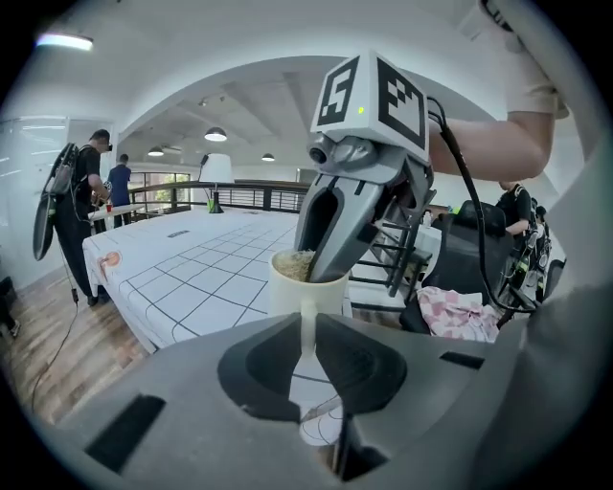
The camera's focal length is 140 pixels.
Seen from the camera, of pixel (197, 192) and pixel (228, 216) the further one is pixel (197, 192).
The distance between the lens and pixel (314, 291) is 12cm.
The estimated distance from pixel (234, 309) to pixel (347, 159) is 22cm.
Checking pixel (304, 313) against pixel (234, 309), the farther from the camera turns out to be pixel (234, 309).
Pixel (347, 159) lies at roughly 10cm from the camera.
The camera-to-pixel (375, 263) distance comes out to 124cm.
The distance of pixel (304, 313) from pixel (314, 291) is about 2cm.
